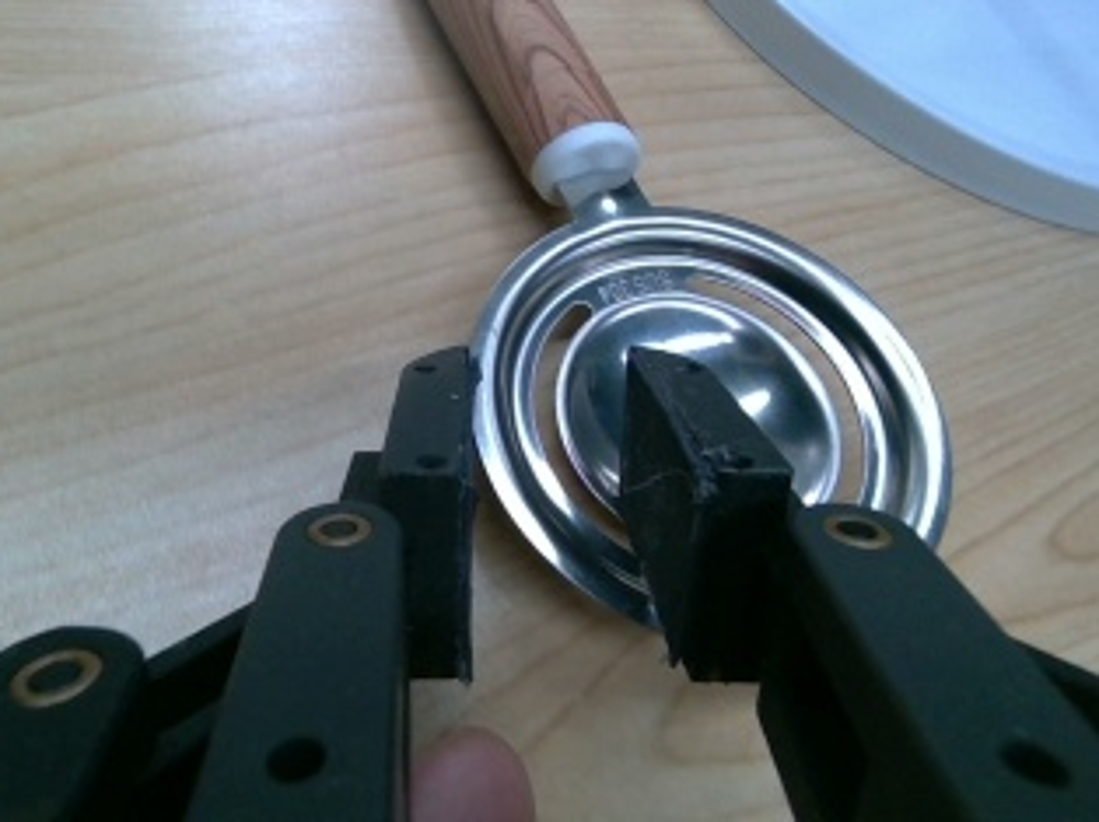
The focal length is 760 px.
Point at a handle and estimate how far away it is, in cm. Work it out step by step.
Position in the image: (558, 117)
Edge pixels: (487, 104), (581, 49)
Size in the image = √((581 − 487)² + (104 − 49)²) = 109 px
Real size ≈ 2.0 cm
Depth = focal length × real size ÷ size in the image = 760 × 2.0 ÷ 109 = 13.9 cm
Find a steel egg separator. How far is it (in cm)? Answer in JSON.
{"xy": [666, 278], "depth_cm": 12.3}
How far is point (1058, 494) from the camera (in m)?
0.14
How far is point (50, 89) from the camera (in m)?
0.13
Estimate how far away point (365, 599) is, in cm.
6.1
